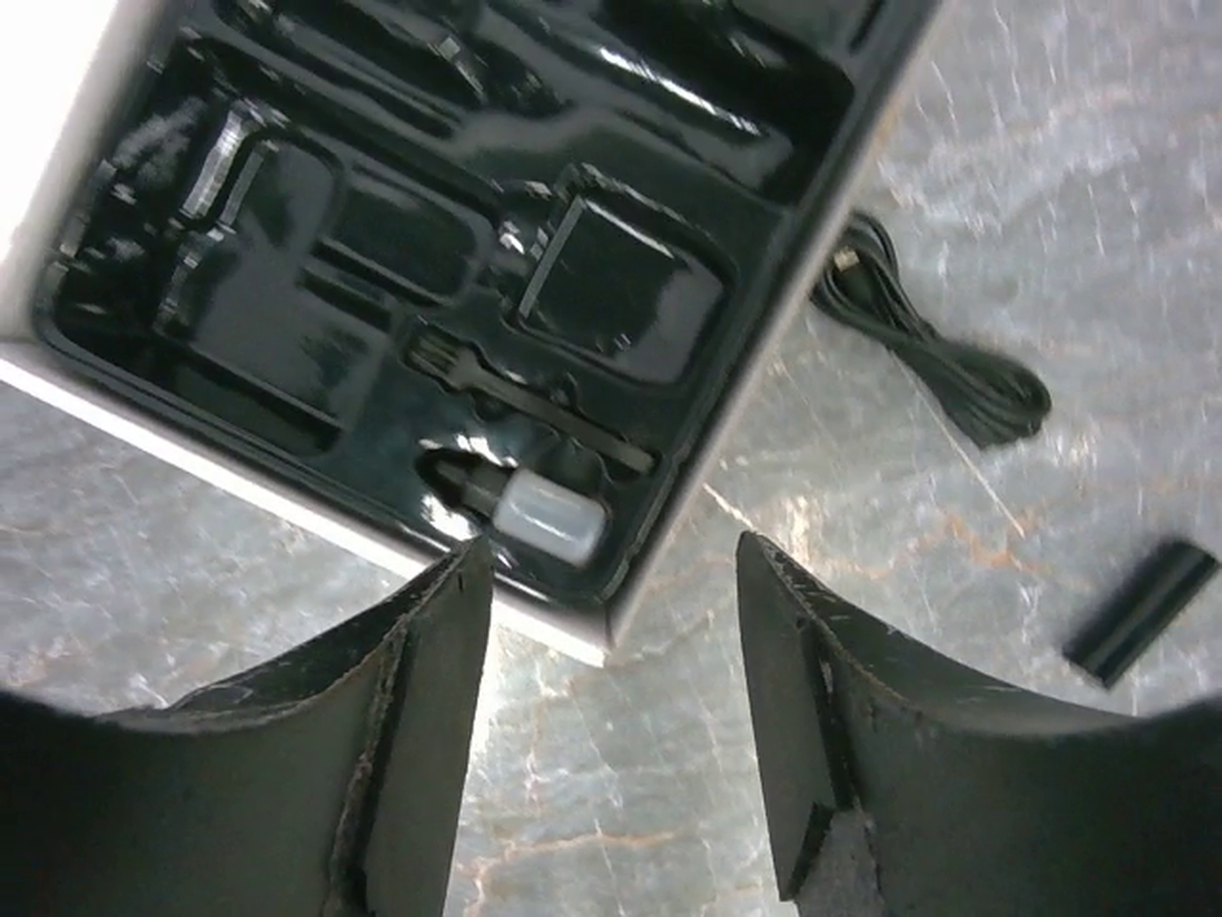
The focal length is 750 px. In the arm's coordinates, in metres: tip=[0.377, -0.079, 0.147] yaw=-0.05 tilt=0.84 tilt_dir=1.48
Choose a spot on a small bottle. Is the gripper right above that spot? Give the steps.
Small bottle: at (562, 524)
Spot straight below the gripper: (605, 512)
Gap right in the picture ≈ -0.013 m
Gap up in the picture ≈ -0.004 m
Picture right, in the arm's axes = (cos(yaw), sin(yaw)) = (cos(-0.05), sin(-0.05)) = (0.999, -0.050)
Picture up, in the arm's axes = (-sin(yaw), cos(yaw)) = (0.050, 0.999)
Move = gap right * picture right + gap up * picture up = -0.013 * (0.999, -0.050) + (-0.004) * (0.050, 0.999) = (-0.013, -0.003) m
Goal = tip + move = (0.377, -0.079) + (-0.013, -0.003) = (0.364, -0.082) m
Distance to move = sqrt((-0.013)^2 + (-0.003)^2) = 0.013 m
Lined up (within 0.02 m)? 0.013 < 0.02, so yes
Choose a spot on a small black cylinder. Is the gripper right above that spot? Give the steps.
Small black cylinder: at (1177, 572)
Spot straight below the gripper: (605, 512)
Gap right in the picture ≈ 0.222 m
Gap up in the picture ≈ -0.030 m
Picture right, in the arm's axes = (cos(yaw), sin(yaw)) = (cos(-0.05), sin(-0.05)) = (0.999, -0.050)
Picture up, in the arm's axes = (-sin(yaw), cos(yaw)) = (0.050, 0.999)
Move = gap right * picture right + gap up * picture up = 0.222 * (0.999, -0.050) + (-0.030) * (0.050, 0.999) = (0.220, -0.041) m
Goal = tip + move = (0.377, -0.079) + (0.220, -0.041) = (0.597, -0.120) m
Distance to move = sqrt(0.220^2 + (-0.041)^2) = 0.224 m
Lined up (within 0.02 m)? 0.224 >= 0.02, so no
